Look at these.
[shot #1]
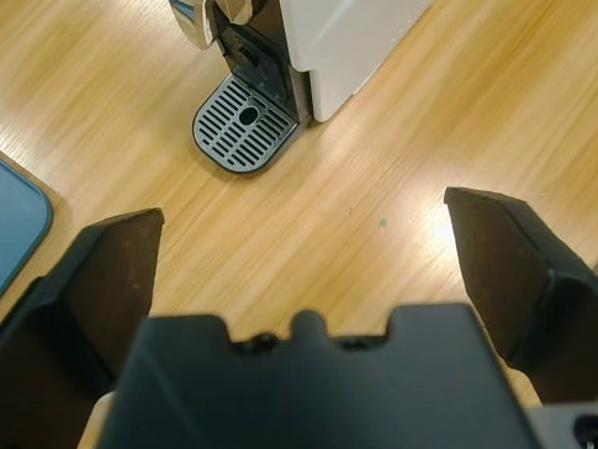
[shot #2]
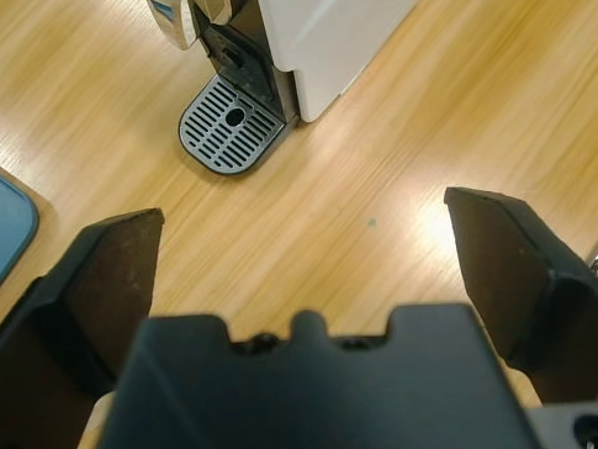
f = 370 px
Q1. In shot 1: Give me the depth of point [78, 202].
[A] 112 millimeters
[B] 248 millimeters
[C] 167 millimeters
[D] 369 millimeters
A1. [D]

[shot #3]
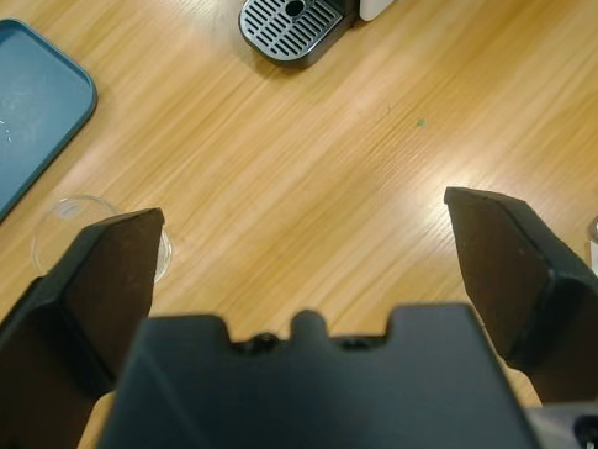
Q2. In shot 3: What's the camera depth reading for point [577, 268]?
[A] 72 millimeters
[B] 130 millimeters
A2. [A]

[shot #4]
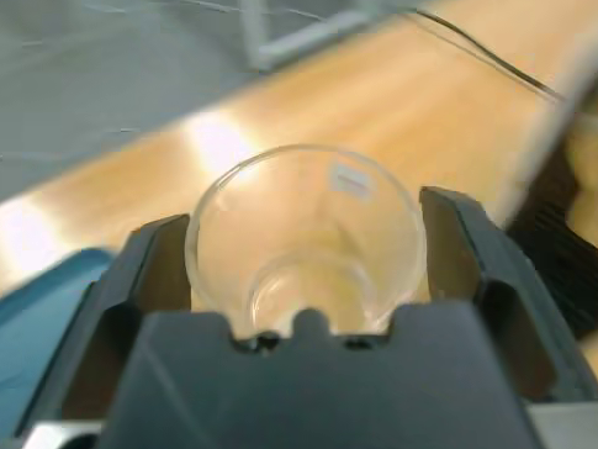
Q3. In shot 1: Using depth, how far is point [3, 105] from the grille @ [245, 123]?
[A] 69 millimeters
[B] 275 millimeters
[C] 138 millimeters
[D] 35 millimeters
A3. [B]

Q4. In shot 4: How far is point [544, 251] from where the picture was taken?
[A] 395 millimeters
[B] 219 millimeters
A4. [B]

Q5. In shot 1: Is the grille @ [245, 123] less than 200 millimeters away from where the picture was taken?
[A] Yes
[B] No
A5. [B]

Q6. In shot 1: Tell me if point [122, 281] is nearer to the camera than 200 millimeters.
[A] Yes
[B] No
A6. [A]

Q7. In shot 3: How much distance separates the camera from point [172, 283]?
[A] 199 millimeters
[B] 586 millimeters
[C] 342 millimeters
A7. [C]

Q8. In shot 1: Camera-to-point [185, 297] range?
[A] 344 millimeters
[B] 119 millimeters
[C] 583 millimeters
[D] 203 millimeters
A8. [A]

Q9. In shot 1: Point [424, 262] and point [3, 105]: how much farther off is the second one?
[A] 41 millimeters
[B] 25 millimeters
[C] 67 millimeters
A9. [C]

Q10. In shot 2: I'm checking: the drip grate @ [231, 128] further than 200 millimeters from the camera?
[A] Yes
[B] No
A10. [A]

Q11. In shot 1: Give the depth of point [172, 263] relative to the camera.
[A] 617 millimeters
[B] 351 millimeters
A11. [B]

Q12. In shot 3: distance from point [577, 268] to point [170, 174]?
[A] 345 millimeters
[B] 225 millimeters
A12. [A]

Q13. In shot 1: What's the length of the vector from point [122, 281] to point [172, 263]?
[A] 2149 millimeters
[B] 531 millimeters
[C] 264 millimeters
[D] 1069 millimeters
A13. [C]

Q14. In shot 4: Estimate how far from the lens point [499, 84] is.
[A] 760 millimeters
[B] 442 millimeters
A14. [B]

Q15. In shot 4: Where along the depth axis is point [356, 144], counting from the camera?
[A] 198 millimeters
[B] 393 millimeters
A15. [B]

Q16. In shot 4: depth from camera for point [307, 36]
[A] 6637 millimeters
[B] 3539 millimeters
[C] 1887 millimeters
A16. [C]

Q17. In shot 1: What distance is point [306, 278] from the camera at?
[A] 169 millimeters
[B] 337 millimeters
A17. [B]

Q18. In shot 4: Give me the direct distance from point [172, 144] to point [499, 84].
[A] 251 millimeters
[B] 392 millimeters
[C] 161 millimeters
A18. [B]

